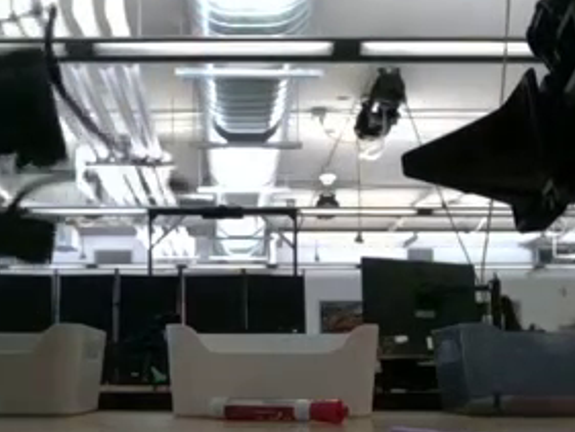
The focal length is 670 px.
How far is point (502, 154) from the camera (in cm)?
35.9
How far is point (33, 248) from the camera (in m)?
0.434
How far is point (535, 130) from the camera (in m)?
0.336
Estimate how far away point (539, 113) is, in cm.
33.6
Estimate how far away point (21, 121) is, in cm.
41.1
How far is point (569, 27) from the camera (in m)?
0.290
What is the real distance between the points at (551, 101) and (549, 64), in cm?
7.5
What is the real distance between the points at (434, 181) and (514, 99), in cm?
5.8
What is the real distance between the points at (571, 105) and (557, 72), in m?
0.087
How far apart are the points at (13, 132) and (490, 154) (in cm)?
28.1
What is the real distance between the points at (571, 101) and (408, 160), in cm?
8.8
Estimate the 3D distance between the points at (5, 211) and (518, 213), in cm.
33.9
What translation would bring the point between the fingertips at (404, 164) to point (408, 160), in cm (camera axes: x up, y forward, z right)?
0.1, -0.6, 0.1
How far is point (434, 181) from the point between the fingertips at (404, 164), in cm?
2.0
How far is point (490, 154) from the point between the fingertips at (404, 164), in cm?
4.7
